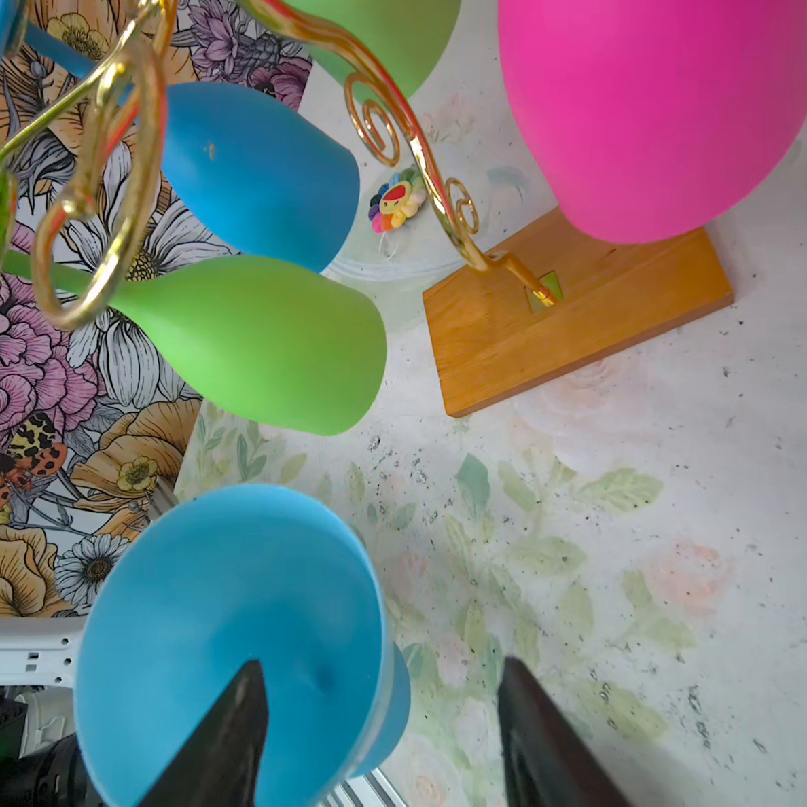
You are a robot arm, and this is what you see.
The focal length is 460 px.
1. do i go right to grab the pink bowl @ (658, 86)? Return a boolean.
True
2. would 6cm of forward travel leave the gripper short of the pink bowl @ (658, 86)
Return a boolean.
True
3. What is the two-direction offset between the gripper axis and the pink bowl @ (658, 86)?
7.4cm to the right, 10.7cm up
